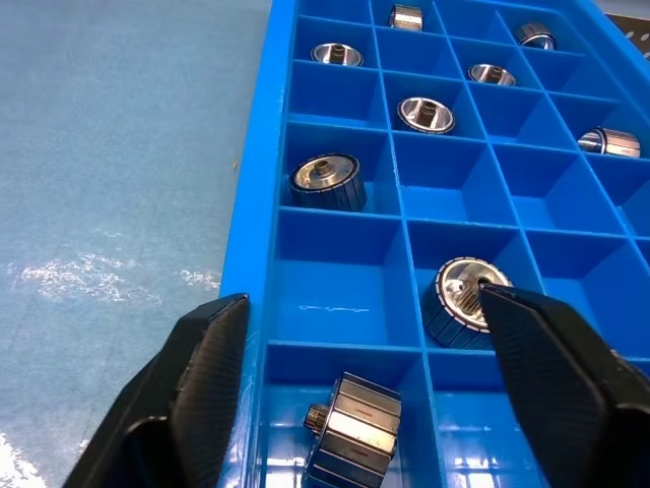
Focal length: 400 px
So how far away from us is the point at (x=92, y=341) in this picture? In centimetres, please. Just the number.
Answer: 14.9
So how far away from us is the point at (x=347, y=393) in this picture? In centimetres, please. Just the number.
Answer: 11.9
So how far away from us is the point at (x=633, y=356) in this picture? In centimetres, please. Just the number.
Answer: 15.8
